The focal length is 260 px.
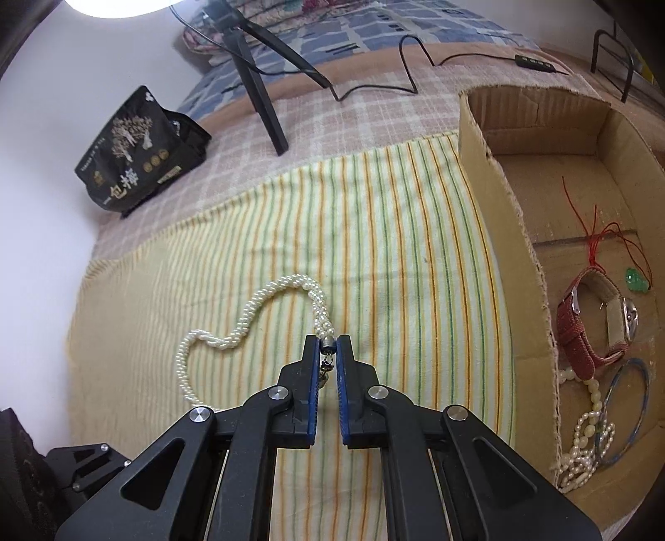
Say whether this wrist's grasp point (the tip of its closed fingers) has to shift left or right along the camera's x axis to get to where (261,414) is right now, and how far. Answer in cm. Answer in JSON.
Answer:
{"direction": "left", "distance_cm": 2.1}

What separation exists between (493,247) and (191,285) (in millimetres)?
241

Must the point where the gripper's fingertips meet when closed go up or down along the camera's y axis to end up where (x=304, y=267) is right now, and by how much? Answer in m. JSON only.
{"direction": "up", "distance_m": 0.043}

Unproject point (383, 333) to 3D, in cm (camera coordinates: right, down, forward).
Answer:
(3.2, 3.2, 14.1)

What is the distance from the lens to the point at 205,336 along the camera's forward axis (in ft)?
0.592

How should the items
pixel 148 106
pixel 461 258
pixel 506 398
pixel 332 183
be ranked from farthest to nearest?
pixel 148 106, pixel 332 183, pixel 461 258, pixel 506 398

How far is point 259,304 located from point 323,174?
113 millimetres

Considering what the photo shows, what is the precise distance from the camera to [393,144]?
192 millimetres

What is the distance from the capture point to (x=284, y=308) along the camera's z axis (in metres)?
0.171

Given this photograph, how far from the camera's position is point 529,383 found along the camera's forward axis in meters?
0.080

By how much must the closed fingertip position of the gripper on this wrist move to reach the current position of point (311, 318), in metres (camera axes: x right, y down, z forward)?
(-0.011, -0.010, 0.031)

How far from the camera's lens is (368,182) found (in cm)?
18.1

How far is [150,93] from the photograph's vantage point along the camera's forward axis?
0.198 m

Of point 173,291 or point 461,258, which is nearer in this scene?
point 461,258

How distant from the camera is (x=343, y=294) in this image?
0.159m

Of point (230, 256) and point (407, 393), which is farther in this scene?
point (230, 256)

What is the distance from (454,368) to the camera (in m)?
0.120

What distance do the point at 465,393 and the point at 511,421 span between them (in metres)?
0.035

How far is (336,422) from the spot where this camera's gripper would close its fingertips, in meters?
0.048

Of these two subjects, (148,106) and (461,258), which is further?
(148,106)

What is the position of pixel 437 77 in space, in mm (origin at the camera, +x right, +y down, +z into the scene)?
(129, -234, 212)

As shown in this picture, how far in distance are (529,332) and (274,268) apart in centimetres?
16.3

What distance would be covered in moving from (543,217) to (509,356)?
93 mm

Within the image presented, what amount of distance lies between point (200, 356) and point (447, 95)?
34.1 centimetres

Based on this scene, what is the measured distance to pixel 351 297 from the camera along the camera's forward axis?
0.513 feet

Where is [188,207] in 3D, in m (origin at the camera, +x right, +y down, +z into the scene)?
(-0.163, -0.081, 0.262)

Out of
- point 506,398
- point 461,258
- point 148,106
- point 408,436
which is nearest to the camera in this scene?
point 408,436
